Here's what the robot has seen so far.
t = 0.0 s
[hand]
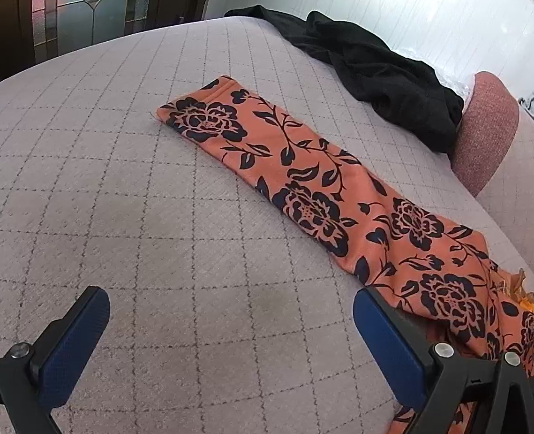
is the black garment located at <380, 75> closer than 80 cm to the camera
Yes.

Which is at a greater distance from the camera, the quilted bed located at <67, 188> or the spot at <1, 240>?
Farther: the quilted bed located at <67, 188>

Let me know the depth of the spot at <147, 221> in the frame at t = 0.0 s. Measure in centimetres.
Somewhere near 17.3 cm.

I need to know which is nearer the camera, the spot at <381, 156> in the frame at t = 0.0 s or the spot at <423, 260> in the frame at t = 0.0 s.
Should be the spot at <423, 260> in the frame at t = 0.0 s.

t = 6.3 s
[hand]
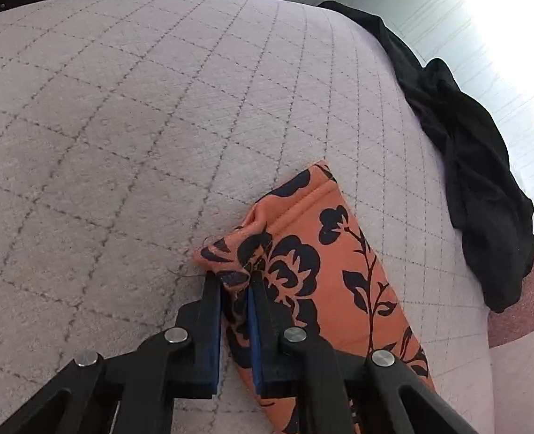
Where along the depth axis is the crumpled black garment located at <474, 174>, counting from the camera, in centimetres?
I'd estimate 29.0 cm.

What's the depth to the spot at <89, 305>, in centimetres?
Maybe 8.9 cm.

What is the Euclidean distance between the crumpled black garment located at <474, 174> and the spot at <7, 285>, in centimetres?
It comes to 42.4 cm.

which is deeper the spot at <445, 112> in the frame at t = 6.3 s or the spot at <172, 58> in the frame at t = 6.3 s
It would be the spot at <445, 112> in the frame at t = 6.3 s.

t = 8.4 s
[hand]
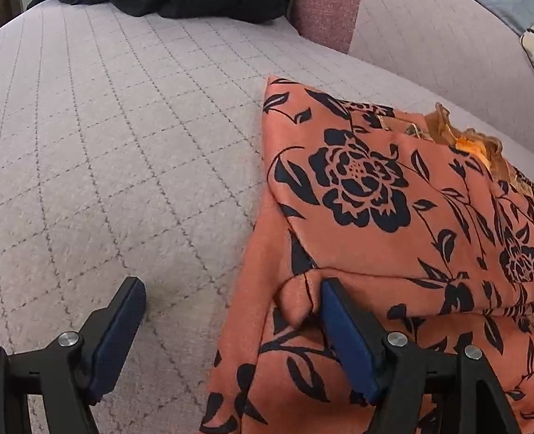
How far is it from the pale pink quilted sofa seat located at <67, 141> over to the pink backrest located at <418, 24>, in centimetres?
Around 48.4 cm.

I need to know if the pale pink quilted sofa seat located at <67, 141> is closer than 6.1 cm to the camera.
No.

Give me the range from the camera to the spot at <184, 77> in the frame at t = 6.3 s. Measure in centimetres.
14.9 cm or so.

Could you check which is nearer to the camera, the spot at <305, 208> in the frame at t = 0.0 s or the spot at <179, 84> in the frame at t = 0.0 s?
The closer one is the spot at <305, 208> in the frame at t = 0.0 s.

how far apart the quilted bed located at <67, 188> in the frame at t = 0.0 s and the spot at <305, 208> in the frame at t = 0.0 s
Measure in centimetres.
Estimated: 17.4 cm.

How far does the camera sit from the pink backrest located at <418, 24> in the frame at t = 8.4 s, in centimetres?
The depth is 33.1 cm.

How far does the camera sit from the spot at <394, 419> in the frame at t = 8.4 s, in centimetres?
Looks like 4.9 cm.

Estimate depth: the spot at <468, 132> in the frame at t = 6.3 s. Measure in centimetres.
Its depth is about 30.1 cm.

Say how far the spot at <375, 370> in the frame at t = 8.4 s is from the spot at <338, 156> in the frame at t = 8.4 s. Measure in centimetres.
~11.3 cm

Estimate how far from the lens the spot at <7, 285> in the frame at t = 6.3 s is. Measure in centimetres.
Close to 7.1 cm.

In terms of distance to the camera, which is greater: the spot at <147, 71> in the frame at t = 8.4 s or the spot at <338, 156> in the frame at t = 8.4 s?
It would be the spot at <147, 71> in the frame at t = 8.4 s.

